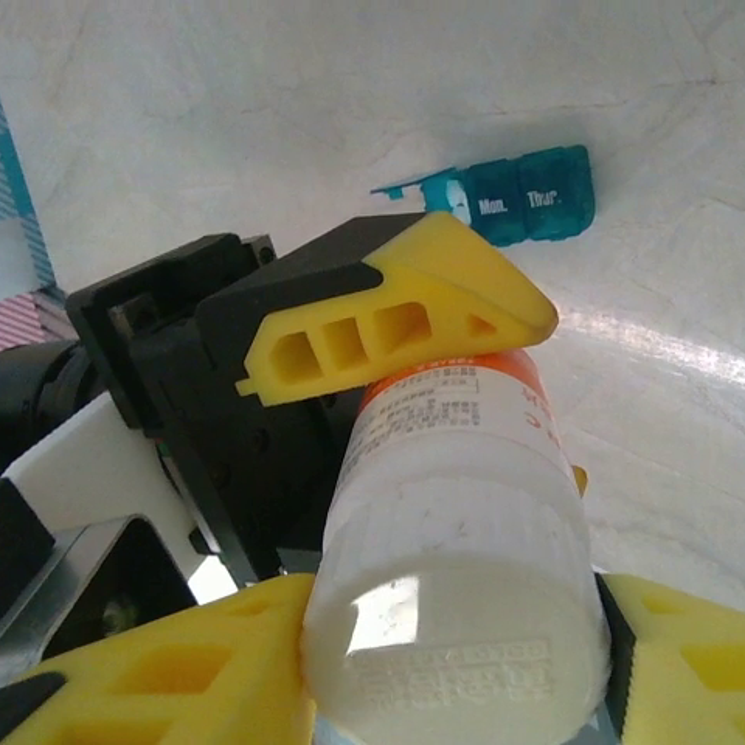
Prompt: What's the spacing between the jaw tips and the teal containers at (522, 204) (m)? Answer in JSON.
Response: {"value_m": 0.226}

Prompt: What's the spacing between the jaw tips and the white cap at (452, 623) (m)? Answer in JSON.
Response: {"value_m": 0.021}

